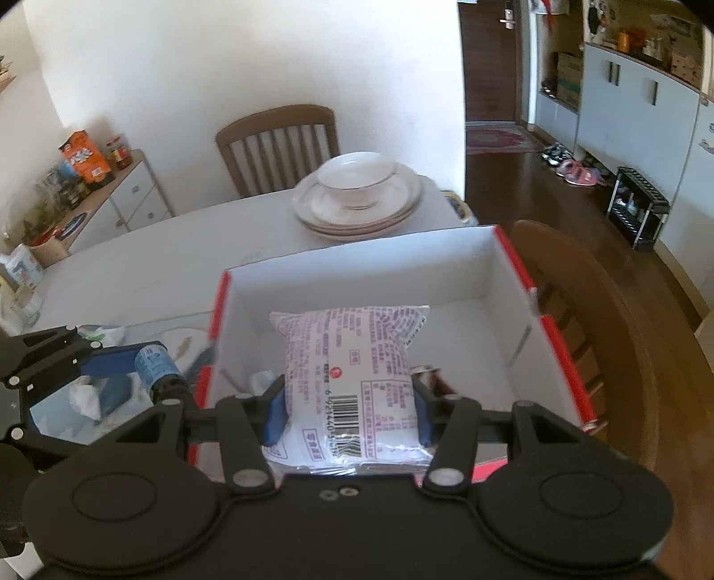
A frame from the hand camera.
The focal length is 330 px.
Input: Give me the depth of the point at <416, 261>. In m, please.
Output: about 0.325 meters
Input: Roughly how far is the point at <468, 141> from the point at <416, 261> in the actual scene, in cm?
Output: about 242.7 centimeters
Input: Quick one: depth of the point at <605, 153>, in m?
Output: about 1.500 meters
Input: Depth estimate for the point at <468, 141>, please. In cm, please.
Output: about 224.3 centimeters
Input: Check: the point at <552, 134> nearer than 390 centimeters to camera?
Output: yes
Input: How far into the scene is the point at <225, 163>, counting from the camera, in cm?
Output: about 110.1 centimeters
